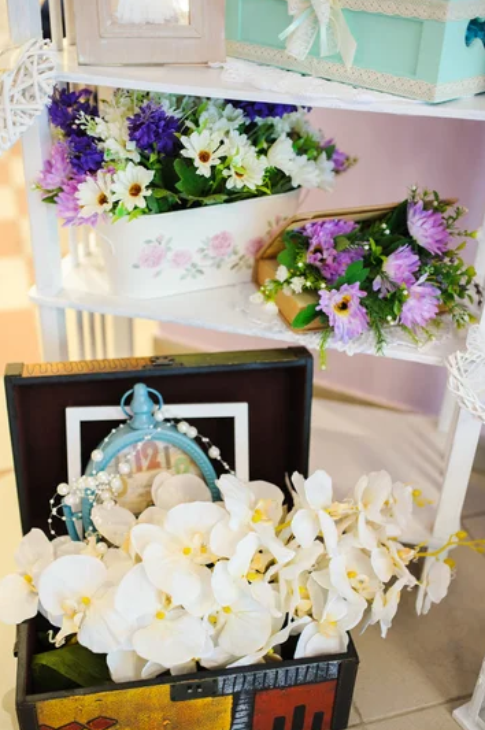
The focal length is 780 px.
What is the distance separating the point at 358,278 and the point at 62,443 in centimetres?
55

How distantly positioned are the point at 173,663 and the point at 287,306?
23.0 inches

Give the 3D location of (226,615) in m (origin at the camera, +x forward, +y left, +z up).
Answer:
(1.08, 0.02, -0.35)

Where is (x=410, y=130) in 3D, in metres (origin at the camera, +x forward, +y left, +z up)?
(1.59, -0.34, 0.47)

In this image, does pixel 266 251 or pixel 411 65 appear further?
pixel 266 251

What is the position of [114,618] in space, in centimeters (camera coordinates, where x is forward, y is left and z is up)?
(104, 17, -34)

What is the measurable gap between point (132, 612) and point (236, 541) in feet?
0.55

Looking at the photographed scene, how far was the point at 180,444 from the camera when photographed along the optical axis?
4.14 feet

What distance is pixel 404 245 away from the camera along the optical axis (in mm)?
1223

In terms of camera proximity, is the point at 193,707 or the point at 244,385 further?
the point at 244,385

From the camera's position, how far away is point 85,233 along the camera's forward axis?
1.50 meters

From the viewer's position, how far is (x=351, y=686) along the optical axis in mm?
1144

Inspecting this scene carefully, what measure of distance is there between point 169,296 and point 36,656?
62 centimetres

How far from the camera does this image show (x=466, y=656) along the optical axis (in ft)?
4.45

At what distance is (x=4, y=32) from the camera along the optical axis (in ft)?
11.9

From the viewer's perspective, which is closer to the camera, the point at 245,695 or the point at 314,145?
the point at 245,695

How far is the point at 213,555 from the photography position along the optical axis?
1.08 m

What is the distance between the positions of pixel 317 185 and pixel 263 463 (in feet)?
1.60

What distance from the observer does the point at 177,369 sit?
4.05 ft

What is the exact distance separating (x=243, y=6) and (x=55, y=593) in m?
0.90

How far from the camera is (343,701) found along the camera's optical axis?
116 centimetres
